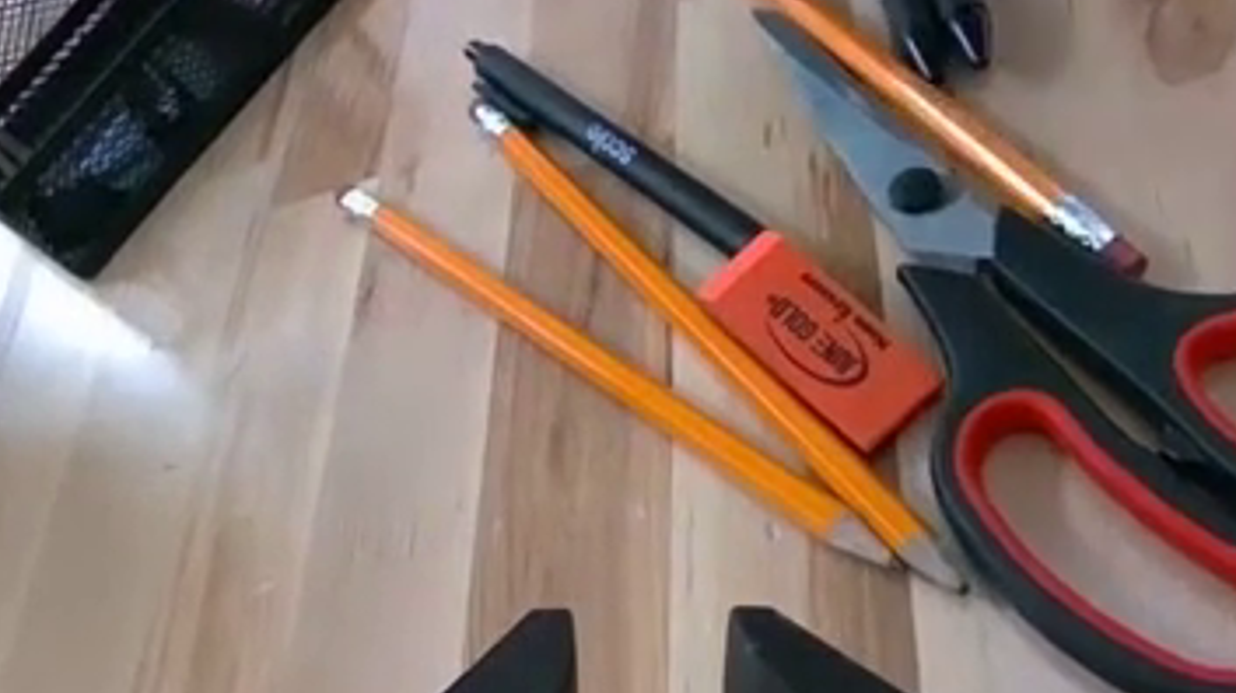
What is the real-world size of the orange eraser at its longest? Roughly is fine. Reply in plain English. around 5 cm
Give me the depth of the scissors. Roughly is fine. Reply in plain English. The depth is 21 cm.
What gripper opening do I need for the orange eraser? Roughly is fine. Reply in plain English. That'd be about 2 cm.
